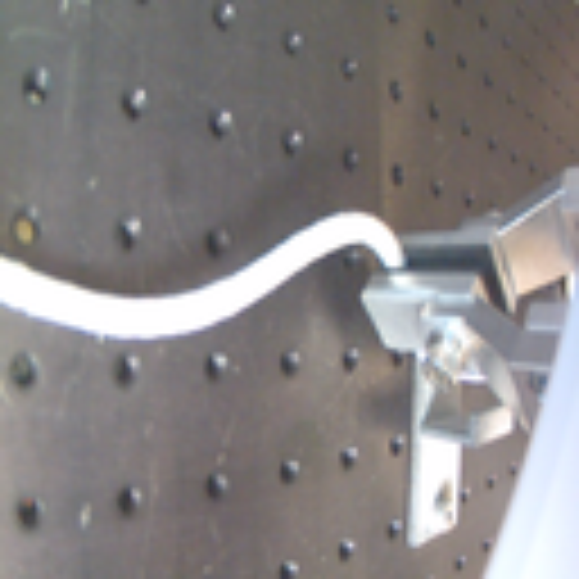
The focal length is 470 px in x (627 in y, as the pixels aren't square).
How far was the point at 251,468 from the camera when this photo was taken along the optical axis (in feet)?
0.423

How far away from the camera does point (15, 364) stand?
9.4 centimetres

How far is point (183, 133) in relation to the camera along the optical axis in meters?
0.119

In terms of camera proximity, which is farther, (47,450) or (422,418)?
(422,418)

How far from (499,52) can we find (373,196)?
0.420ft

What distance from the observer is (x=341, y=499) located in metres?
0.149

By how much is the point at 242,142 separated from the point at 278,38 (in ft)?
0.098

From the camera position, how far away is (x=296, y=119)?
14.1 cm

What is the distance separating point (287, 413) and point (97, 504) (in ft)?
0.189

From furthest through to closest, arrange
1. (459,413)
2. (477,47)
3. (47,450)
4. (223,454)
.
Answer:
(477,47) → (459,413) → (223,454) → (47,450)

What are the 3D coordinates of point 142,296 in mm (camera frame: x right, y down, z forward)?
(-35, 1, 112)

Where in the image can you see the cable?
(232, 296)

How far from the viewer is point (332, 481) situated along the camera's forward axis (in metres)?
0.147

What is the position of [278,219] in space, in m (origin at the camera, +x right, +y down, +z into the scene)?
(-0.002, -0.015, 0.136)

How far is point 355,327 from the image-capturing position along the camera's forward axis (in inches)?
6.06

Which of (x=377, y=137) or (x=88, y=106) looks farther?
(x=377, y=137)

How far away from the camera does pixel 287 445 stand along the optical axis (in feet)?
0.448
